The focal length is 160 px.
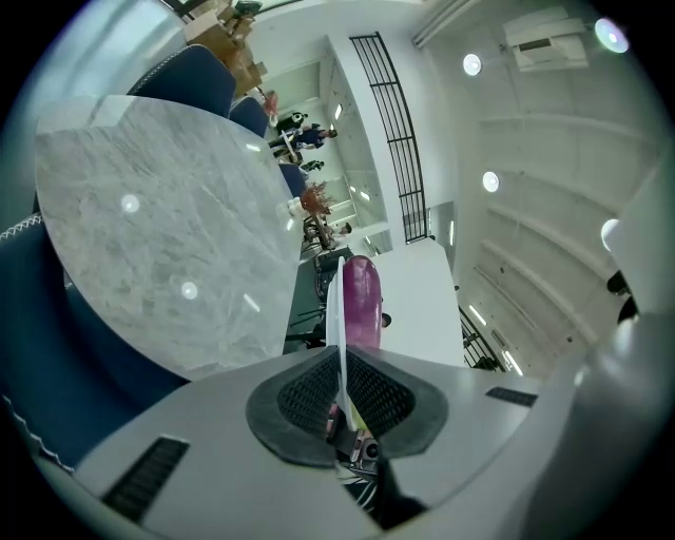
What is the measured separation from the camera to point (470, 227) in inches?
186.17

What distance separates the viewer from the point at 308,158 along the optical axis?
630.7cm

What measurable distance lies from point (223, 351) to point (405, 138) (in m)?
5.000

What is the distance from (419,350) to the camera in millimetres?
2399

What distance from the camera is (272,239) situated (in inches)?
21.80

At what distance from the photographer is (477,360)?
345.4 cm

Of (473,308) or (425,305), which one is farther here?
(473,308)

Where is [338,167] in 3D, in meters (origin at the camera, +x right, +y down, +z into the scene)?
(-0.070, -4.696, 6.631)

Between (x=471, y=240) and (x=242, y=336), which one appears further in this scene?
(x=471, y=240)

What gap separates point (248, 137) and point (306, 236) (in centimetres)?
270.0

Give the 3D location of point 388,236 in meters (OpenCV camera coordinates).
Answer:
(1.522, -0.997, 4.778)

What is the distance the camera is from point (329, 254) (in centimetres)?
429.9

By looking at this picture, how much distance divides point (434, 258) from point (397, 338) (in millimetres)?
2478

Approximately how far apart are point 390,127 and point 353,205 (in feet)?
13.298

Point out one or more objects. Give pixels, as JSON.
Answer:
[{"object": "eggplant", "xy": [361, 299]}, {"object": "plate", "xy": [335, 316]}]

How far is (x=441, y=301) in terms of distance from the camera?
2959 mm

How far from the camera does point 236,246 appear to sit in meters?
0.346

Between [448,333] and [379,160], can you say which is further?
[379,160]
